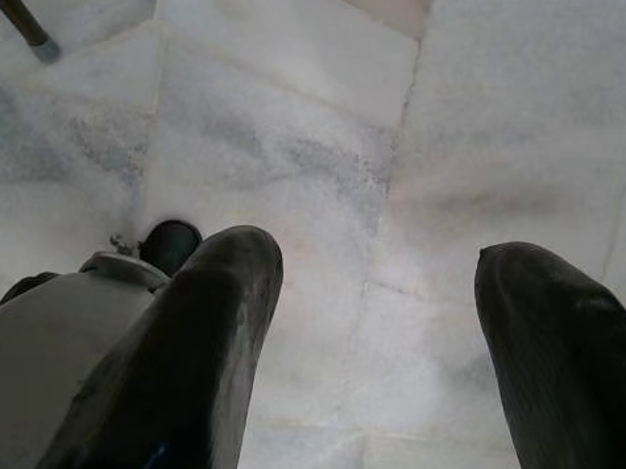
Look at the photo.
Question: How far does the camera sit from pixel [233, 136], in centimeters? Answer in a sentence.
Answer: Pixel [233, 136] lies at roughly 62.2 cm from the camera.

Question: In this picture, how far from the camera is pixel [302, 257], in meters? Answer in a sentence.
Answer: Along the camera's viewing axis, pixel [302, 257] is 0.648 m out.

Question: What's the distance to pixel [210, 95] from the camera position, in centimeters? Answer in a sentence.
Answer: Looking through the camera, pixel [210, 95] is about 61.4 cm away.

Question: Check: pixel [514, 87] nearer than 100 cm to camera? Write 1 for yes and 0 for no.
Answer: 1

